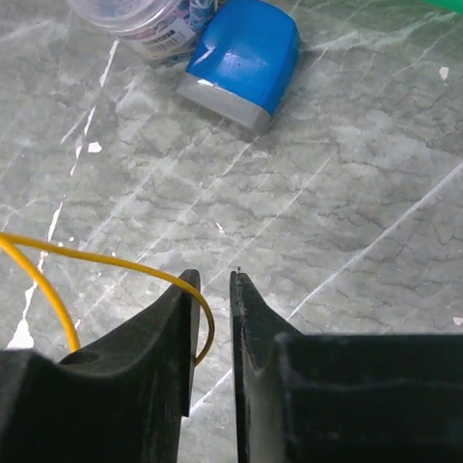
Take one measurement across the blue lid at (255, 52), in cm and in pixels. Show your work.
True span ≈ 4.3 cm
Edges: (208, 28), (293, 71)
Span in the image = √((293 − 208)² + (71 − 28)²) = 95 px
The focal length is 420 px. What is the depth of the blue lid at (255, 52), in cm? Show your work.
Distance from the camera = focal length × true span / span in the image = 420 × 4.3 / 95 = 19.0 cm
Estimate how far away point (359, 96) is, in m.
0.191
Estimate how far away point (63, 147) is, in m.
0.240
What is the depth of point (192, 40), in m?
0.194
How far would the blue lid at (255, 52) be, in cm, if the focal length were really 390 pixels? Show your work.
Distance from the camera = focal length × true span / span in the image = 390 × 4.3 / 95 = 17.7 cm
